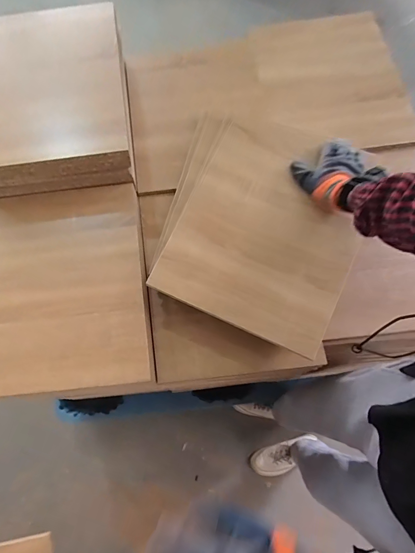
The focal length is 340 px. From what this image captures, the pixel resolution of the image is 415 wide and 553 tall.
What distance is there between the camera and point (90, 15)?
774 mm

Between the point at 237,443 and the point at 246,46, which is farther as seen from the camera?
the point at 237,443

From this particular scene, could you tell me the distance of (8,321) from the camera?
596mm

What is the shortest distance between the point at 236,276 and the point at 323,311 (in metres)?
0.165

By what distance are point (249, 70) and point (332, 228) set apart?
19.69 inches

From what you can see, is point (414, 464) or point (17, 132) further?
point (17, 132)

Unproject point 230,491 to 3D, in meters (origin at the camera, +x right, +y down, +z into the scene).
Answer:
(0.080, 0.761, 1.124)

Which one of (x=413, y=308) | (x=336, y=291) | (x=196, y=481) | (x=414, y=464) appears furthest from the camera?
(x=196, y=481)

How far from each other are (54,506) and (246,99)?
1335mm

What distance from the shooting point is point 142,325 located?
62.2cm

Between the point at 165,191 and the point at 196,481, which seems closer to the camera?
the point at 165,191

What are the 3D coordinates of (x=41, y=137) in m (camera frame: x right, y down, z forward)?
(-0.337, -0.274, 0.680)

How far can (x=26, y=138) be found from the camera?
0.672 metres

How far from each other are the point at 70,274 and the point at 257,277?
36.7 centimetres

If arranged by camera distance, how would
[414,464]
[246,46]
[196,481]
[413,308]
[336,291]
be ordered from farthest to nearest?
1. [196,481]
2. [246,46]
3. [413,308]
4. [336,291]
5. [414,464]

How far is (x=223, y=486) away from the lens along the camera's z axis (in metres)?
1.128

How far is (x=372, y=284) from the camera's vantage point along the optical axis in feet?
2.455

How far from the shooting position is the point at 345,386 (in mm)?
661

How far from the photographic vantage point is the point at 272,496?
1122 mm

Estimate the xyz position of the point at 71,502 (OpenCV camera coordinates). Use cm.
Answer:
(-46.1, 77.5, 101.5)

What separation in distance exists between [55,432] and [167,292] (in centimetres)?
87.1

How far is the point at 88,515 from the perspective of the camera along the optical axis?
1014 millimetres

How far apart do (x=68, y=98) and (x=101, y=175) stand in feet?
0.592
